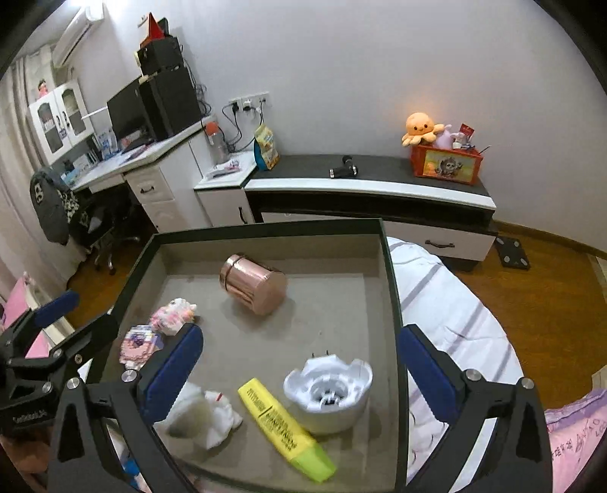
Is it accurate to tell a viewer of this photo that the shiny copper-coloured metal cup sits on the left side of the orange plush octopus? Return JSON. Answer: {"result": "yes"}
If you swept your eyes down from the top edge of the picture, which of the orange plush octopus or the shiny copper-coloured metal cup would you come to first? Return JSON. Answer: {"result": "the orange plush octopus"}
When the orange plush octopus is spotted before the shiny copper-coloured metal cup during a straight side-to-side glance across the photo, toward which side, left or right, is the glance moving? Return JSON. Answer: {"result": "left"}
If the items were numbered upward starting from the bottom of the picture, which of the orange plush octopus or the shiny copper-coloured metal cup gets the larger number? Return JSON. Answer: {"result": "the orange plush octopus"}
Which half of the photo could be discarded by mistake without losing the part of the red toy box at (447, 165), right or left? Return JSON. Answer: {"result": "left"}
